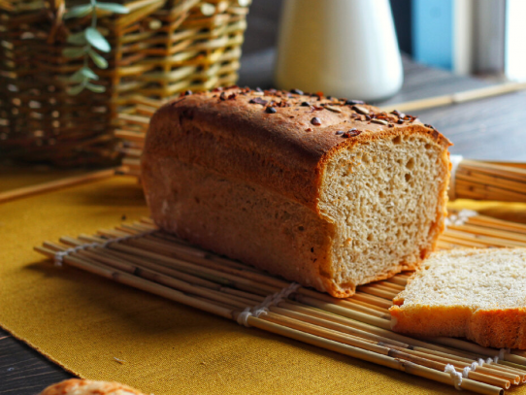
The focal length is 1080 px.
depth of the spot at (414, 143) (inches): 26
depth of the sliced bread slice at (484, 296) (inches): 24
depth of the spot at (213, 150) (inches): 27
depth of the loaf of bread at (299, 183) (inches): 25
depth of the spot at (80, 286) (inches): 27
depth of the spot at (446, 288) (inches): 25
